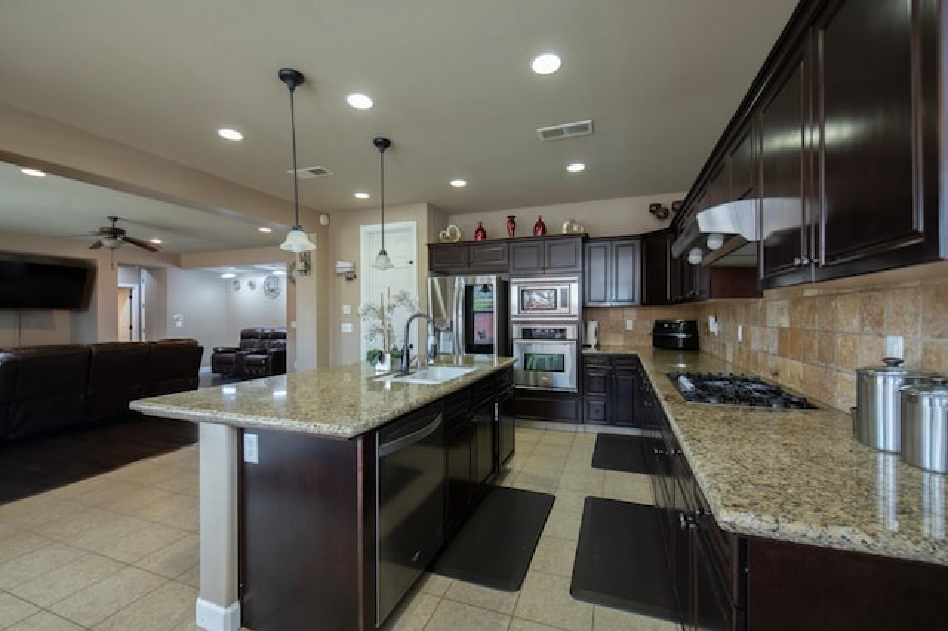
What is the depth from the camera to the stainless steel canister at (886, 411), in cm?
116.6
